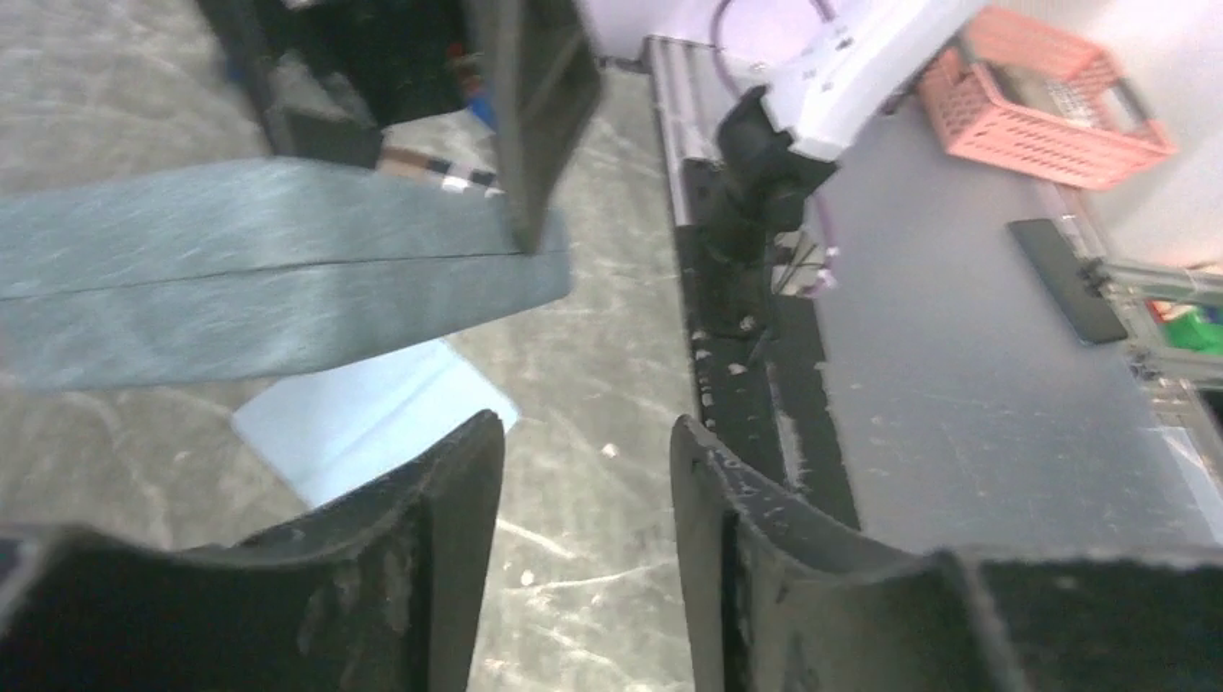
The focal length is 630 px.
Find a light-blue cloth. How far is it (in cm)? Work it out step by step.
Pixel: (345, 421)
Opposite edges: (262, 457), (478, 372)
Span in the image = √((478 − 262)² + (457 − 372)²) = 232 px
Actual span ≈ 14.9 cm
Distance = focal length × actual span ÷ span in the image = 630 × 14.9 ÷ 232 = 40.5 cm
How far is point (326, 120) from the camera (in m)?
0.209
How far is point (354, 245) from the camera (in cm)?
10.6
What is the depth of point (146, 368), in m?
0.101
